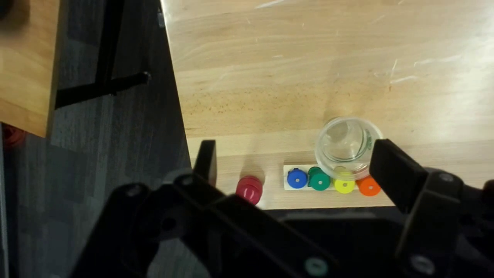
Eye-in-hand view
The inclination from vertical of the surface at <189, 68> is 90°.
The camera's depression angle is 70°.
